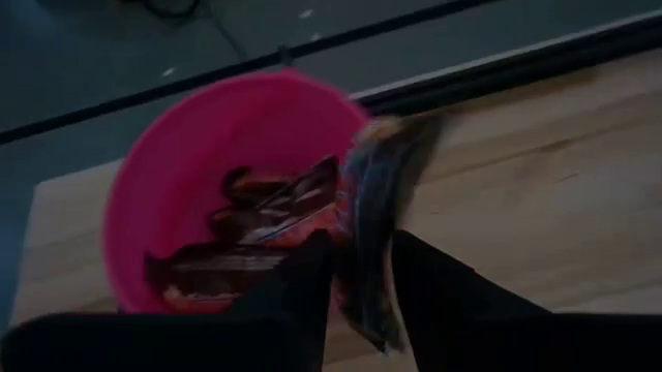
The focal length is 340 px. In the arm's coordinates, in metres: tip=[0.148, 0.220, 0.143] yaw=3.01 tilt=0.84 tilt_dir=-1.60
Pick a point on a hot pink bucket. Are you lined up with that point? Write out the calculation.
Hot pink bucket: pixel (197, 177)
Where the gripper would land if lowered straight down: (364, 247)
Error right in the image ≈ -0.110 m
Error up in the image ≈ 0.076 m
Image right, in the arm's axes = (cos(yaw), sin(yaw)) = (cos(3.01), sin(3.01)) = (-0.991, 0.131)
Image up, in the arm's axes = (-sin(yaw), cos(yaw)) = (-0.131, -0.991)
Move = error right · image right + error up · image up = -0.110 · (-0.991, 0.131) + 0.076 · (-0.131, -0.991) = (0.099, -0.090) m
Target = tip + move = (0.148, 0.220) + (0.099, -0.090) = (0.247, 0.130) m
Distance to move = √(0.099² + (-0.090)²) = 0.134 m
Lined up (within 0.02 m)? 0.134 ≥ 0.02, so no
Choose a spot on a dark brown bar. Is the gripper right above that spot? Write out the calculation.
Dark brown bar: pixel (374, 207)
Where the gripper would land if lowered straight down: (364, 247)
Error right in the image ≈ 0.004 m
Error up in the image ≈ 0.010 m
Image right, in the arm's axes = (cos(yaw), sin(yaw)) = (cos(3.01), sin(3.01)) = (-0.991, 0.131)
Image up, in the arm's axes = (-sin(yaw), cos(yaw)) = (-0.131, -0.991)
Move = error right · image right + error up · image up = 0.004 · (-0.991, 0.131) + 0.010 · (-0.131, -0.991) = (-0.005, -0.009) m
Target = tip + move = (0.148, 0.220) + (-0.005, -0.009) = (0.143, 0.211) m
Distance to move = √((-0.005)² + (-0.009)²) = 0.010 m
Lined up (within 0.02 m)? 0.010 < 0.02, so yes
